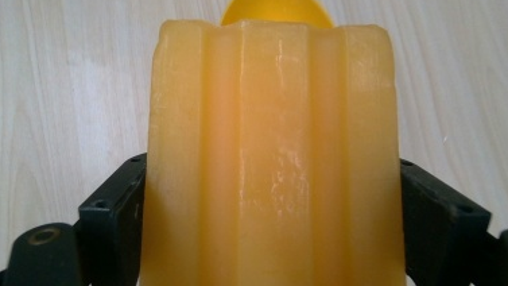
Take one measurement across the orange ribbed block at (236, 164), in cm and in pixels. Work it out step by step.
Real span ≈ 6.6 cm
Edge pixels: (147, 164), (399, 164)
Span in pixels = 399 - 147 = 252 px
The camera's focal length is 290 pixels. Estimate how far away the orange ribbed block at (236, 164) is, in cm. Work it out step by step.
Distance from the camera = focal length · real span / span in pixels = 290 · 6.6 / 252 = 7.6 cm
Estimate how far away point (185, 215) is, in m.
0.074
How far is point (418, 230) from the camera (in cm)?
7.1
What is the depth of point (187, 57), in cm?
7.8
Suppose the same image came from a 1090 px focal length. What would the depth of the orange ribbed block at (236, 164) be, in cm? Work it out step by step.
Distance from the camera = focal length · real span / span in pixels = 1090 · 6.6 / 252 = 28.5 cm
